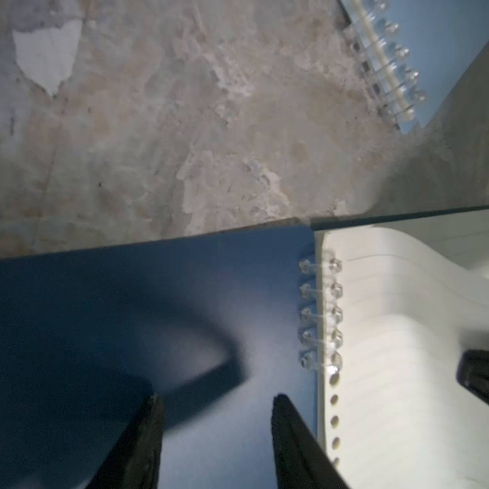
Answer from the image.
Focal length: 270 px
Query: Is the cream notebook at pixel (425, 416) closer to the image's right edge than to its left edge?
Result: yes
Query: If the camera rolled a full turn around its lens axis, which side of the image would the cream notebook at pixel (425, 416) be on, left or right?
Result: right
